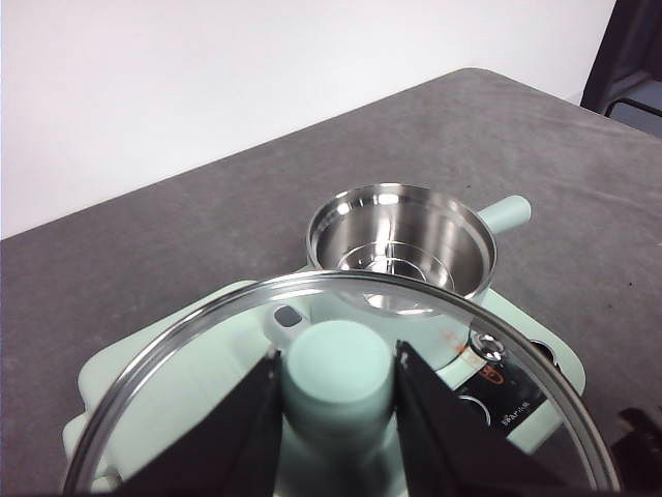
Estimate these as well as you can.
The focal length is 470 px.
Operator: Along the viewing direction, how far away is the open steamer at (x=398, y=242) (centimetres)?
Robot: 45.4 cm
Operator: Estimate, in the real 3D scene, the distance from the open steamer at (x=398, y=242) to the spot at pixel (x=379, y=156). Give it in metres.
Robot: 0.325 m
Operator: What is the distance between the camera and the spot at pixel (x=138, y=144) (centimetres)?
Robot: 64.0 cm
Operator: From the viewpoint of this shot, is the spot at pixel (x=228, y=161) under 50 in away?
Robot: Yes
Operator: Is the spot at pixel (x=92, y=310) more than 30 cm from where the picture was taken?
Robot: Yes
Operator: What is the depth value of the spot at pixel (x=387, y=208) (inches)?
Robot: 17.8 in
